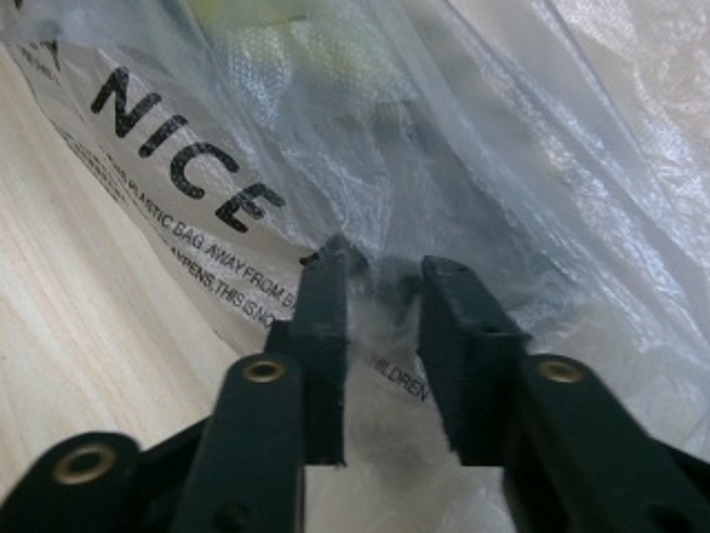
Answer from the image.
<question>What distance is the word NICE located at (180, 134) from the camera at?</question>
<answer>0.109m</answer>
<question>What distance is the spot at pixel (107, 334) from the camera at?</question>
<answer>0.158m</answer>
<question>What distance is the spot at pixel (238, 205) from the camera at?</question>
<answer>0.109m</answer>
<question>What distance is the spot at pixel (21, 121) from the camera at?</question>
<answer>0.179m</answer>
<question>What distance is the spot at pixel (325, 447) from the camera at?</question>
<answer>0.078m</answer>
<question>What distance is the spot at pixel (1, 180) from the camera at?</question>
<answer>0.170m</answer>
